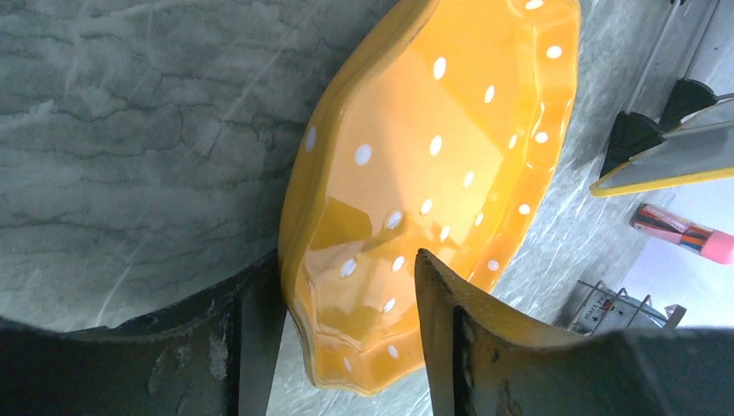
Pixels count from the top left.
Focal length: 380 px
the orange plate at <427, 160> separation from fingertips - 54 millimeters
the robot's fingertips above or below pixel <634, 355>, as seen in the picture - above
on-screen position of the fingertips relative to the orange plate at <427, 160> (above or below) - below
